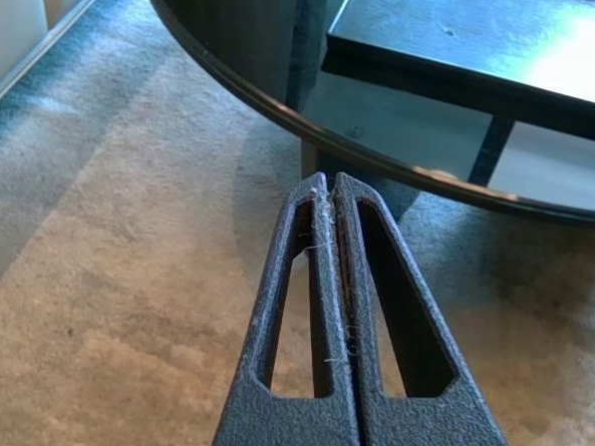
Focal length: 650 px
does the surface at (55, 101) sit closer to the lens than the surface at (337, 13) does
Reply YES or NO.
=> NO.
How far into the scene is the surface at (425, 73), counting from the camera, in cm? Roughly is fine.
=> 63 cm.
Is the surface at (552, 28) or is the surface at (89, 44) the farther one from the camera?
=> The surface at (89, 44).
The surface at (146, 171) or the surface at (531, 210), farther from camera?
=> The surface at (146, 171).
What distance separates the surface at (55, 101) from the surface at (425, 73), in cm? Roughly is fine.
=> 83 cm.
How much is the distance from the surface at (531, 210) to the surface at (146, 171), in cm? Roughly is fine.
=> 74 cm.
